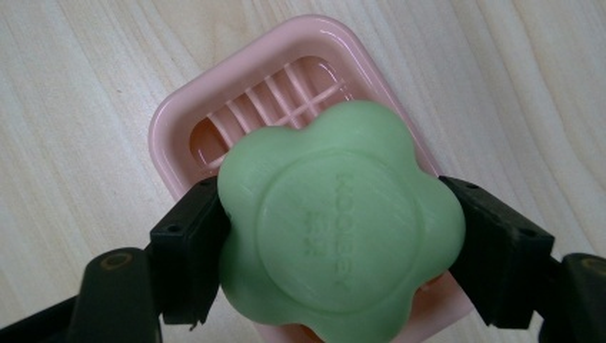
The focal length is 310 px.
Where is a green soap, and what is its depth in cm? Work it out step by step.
Position in the image: (348, 223)
Edge pixels: (232, 224), (464, 220)
Apparent span = sqrt((464 - 232)^2 + (224 - 220)^2) = 232 px
Physical span ≈ 5.6 cm
Depth = focal length * physical span / apparent span = 310 * 5.6 / 232 = 7.5 cm
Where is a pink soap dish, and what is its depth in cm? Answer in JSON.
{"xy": [303, 69], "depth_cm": 12.3}
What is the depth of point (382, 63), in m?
0.14
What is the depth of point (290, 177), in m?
0.07
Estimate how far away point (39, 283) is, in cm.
14.5
